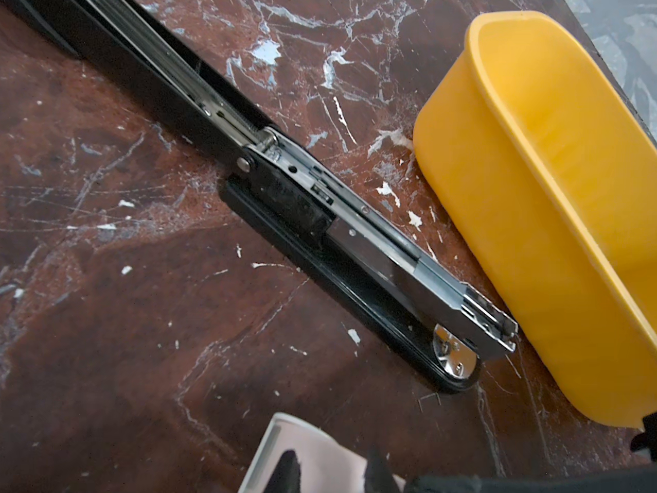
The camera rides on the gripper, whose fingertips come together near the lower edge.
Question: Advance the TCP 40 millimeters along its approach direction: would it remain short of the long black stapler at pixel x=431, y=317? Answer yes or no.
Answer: Yes

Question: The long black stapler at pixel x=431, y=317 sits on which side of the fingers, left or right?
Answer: Right

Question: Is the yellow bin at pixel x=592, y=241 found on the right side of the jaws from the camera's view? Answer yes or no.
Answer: Yes

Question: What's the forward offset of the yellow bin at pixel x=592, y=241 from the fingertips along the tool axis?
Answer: About 8.2 centimeters

